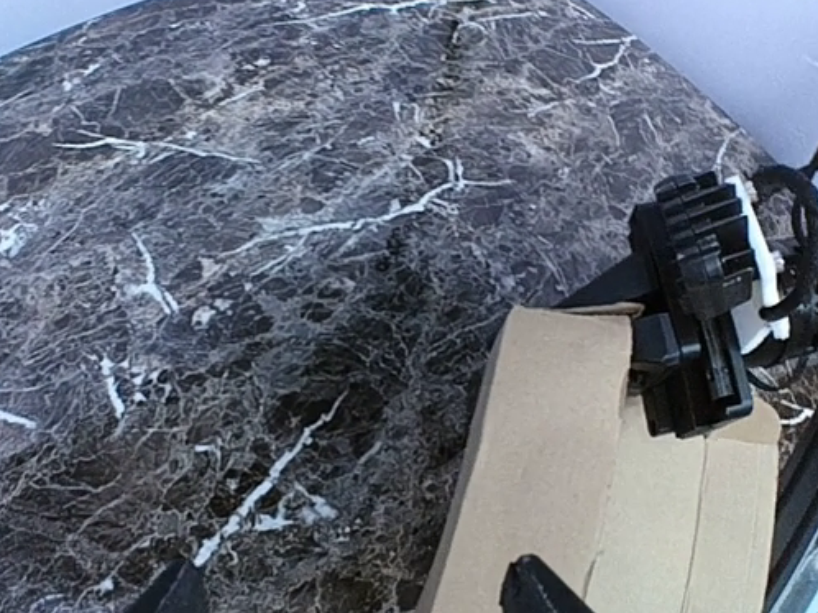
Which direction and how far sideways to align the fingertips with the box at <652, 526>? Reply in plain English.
Looks like 15.7 cm right.
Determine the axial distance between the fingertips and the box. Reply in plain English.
Around 11.7 cm to go.
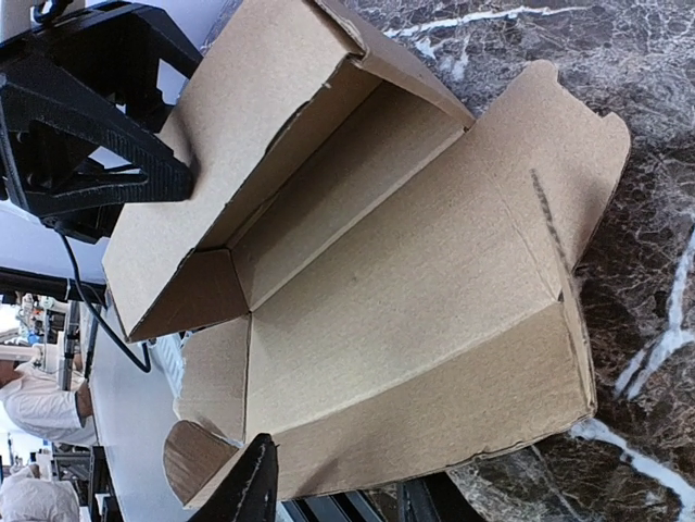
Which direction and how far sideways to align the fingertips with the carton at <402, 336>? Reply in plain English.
Looks like 2.4 cm right.
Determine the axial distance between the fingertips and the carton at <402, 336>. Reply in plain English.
Around 5.3 cm to go.
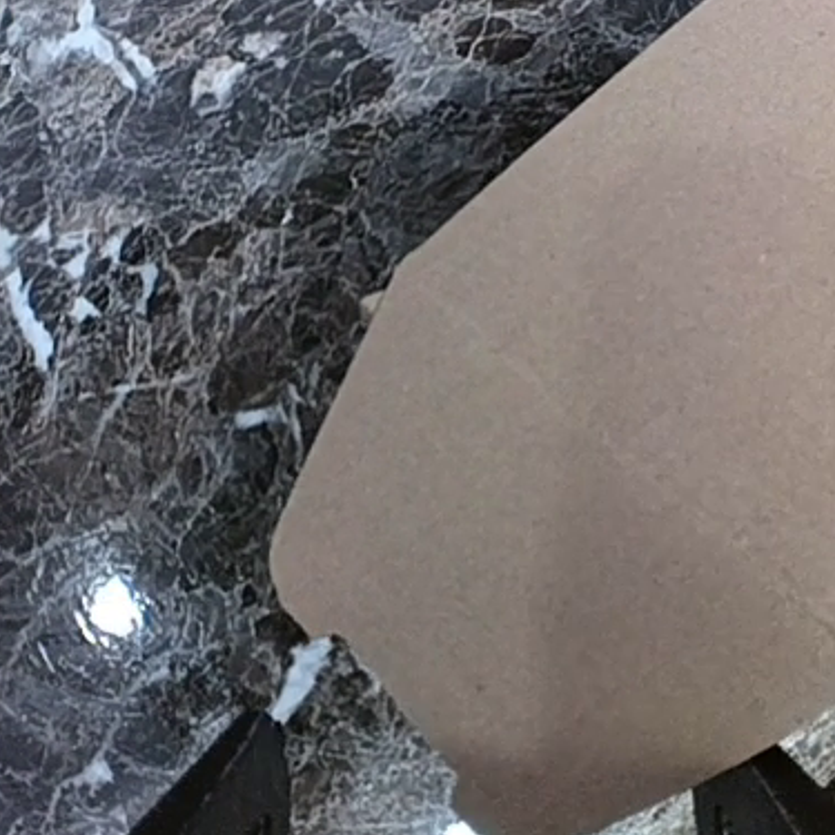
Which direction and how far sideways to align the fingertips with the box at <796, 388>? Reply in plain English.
Looks like 3.9 cm right.
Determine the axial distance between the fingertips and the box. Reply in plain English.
Around 2.3 cm to go.
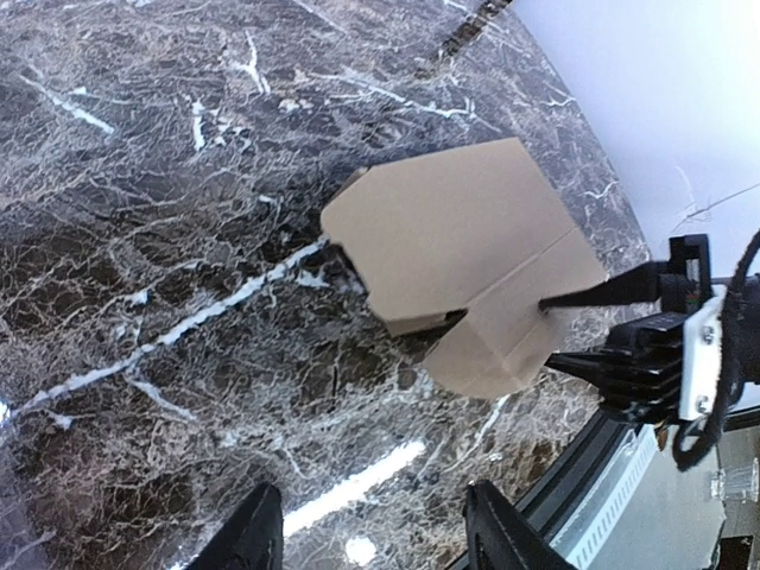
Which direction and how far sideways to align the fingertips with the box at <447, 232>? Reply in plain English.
Looks like 3.9 cm right.
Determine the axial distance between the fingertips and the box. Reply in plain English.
Around 15.2 cm to go.
